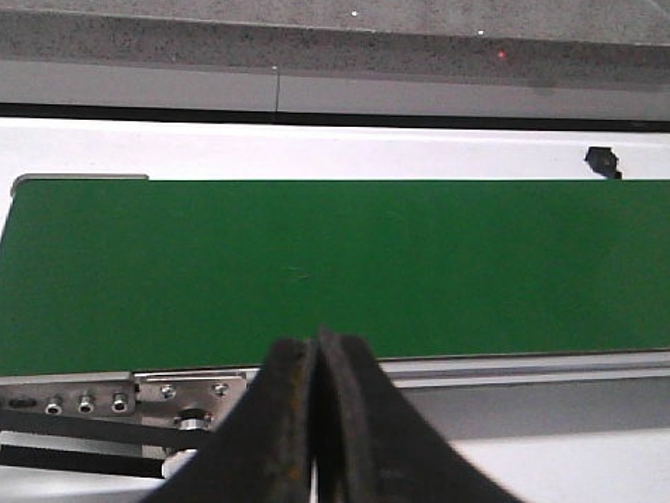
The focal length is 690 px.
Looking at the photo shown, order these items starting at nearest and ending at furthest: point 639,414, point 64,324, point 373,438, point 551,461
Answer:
point 373,438 → point 64,324 → point 551,461 → point 639,414

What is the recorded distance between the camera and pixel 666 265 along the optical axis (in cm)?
42.5

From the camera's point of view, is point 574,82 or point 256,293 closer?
point 256,293

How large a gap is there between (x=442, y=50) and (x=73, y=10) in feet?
0.994

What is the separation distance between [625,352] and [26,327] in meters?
0.303

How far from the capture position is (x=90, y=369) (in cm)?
31.7

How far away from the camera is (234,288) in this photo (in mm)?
367

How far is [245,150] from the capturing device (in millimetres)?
587

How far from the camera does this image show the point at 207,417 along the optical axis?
1.116ft

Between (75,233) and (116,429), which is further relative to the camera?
(75,233)

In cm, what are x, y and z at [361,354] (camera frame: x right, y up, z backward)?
(0.4, -1.7, -11.3)

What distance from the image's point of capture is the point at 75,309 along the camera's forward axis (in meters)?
0.343

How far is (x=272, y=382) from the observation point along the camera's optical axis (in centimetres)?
10.2

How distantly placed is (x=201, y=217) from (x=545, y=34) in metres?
0.368

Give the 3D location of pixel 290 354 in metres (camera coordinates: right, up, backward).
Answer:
(-0.007, -0.017, -0.113)

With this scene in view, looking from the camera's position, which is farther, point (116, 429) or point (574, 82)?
point (574, 82)

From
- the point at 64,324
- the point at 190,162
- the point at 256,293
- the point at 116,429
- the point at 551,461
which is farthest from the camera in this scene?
the point at 190,162

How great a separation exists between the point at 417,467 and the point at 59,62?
564 mm

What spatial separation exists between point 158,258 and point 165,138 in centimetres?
23.6

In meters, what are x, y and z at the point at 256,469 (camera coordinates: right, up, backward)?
(-0.009, -0.024, -0.077)

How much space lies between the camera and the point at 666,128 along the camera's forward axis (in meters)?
0.699

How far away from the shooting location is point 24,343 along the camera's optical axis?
0.323 metres
